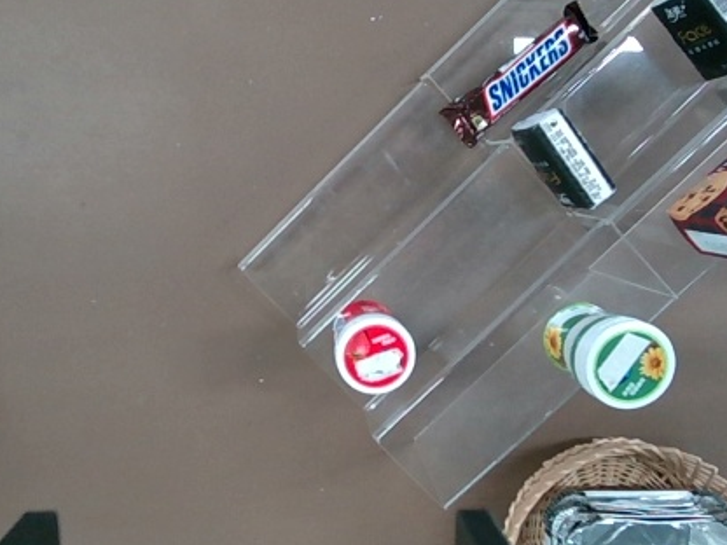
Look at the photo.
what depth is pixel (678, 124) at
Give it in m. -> 0.602 m
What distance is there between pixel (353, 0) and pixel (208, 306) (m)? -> 0.288 m
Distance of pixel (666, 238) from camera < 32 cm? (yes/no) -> no
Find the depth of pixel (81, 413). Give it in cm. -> 61.1 cm
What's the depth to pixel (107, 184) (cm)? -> 58.4 cm
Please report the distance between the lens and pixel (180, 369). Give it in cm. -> 61.2 cm
